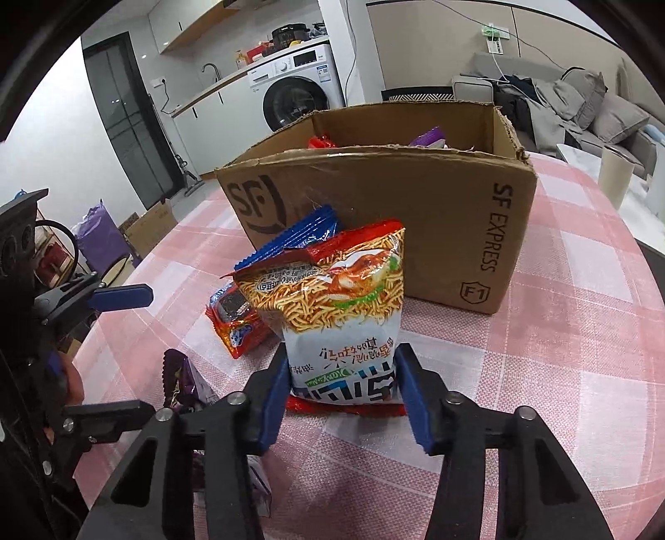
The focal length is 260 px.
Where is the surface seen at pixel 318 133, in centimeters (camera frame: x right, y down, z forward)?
(-3.2, -19.2, 27.5)

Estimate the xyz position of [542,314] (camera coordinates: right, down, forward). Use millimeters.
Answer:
(156, 20, 155)

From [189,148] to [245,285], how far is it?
314.9cm

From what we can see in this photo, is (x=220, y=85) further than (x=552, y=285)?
Yes

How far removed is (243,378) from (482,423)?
172mm

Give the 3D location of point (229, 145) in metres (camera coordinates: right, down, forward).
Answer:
(-1.131, -1.409, 2.041)

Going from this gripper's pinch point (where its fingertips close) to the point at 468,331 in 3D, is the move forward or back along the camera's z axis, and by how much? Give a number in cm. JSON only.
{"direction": "forward", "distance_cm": 3.6}

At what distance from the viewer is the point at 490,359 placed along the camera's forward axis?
5.78 inches

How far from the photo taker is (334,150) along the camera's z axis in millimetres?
125

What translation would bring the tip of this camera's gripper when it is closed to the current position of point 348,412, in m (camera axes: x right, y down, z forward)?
(0.002, 0.042, 0.018)

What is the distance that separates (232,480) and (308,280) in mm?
83

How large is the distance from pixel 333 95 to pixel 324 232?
5.891 feet

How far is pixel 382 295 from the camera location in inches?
4.08

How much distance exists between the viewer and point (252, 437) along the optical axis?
0.07 meters

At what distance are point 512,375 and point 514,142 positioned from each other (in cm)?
14.4

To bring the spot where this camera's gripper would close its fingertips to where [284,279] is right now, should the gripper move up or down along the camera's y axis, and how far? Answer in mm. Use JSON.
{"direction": "up", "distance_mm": 41}

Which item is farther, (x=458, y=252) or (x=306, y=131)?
(x=306, y=131)

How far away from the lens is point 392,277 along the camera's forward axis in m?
0.10

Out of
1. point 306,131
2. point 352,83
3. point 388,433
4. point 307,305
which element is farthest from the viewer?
point 352,83

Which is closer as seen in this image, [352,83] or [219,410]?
[219,410]

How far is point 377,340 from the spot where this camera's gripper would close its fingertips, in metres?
0.03

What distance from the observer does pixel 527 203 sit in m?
0.09

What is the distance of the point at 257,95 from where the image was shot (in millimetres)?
1515

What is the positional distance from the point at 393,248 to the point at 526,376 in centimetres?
12.8

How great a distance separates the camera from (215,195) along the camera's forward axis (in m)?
0.48

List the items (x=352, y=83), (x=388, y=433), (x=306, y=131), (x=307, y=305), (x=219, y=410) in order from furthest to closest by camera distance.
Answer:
(x=352, y=83) → (x=306, y=131) → (x=388, y=433) → (x=307, y=305) → (x=219, y=410)

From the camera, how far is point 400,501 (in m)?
0.10
